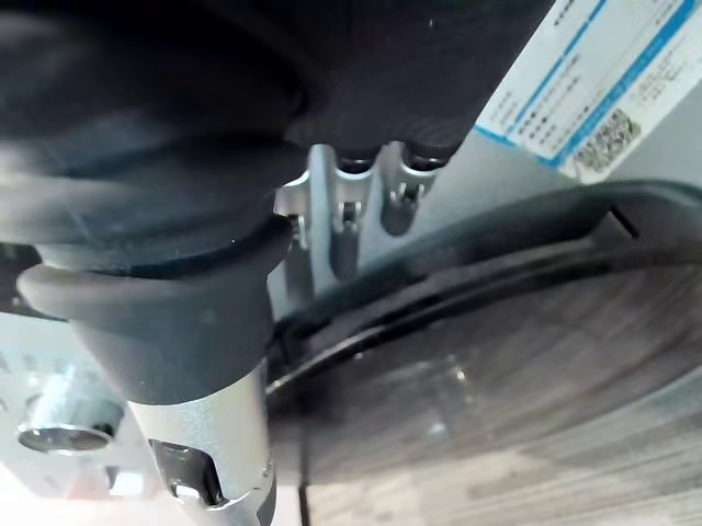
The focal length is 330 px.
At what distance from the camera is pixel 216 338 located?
0.238 ft

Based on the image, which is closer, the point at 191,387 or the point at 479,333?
the point at 191,387

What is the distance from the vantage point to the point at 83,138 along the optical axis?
3.7cm

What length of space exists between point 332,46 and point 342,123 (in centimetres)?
2.0

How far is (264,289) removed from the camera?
0.076 m

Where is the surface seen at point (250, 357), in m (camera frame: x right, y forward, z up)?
(-0.022, 0.080, -0.020)

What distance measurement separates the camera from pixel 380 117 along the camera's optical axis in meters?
0.072

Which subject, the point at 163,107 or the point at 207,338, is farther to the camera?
the point at 207,338

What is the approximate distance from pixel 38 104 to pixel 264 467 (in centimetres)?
11.3

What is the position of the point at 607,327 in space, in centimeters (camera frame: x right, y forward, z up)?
(14.8, 18.5, -2.9)

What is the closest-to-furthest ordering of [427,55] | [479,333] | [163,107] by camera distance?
[163,107] → [427,55] → [479,333]

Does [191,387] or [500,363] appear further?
[500,363]

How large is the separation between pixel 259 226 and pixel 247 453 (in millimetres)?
71

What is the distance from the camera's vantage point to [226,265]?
6.2 cm

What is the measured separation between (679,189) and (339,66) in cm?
18.9

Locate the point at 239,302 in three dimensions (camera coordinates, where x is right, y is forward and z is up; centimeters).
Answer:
(-2.1, 7.0, -0.6)

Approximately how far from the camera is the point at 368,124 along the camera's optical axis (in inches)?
2.89

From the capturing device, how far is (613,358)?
0.206m

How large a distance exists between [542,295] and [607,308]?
0.056m

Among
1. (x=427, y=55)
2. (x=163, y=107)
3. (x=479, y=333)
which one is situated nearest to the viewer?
(x=163, y=107)

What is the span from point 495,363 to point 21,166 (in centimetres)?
21.5

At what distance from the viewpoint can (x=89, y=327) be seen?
60 millimetres

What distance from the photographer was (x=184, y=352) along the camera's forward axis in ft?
0.233
